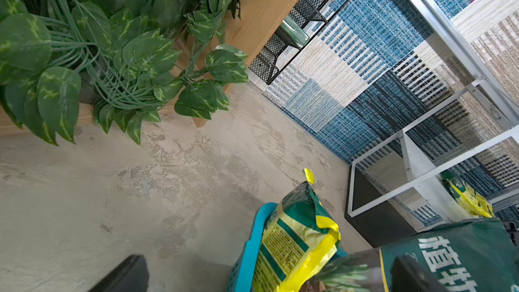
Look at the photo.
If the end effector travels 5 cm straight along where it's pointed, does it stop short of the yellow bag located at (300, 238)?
yes

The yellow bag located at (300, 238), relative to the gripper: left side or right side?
Looks like right.

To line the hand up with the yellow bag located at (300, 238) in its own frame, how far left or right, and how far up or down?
Move the gripper 2.7 cm right and 11.9 cm down.

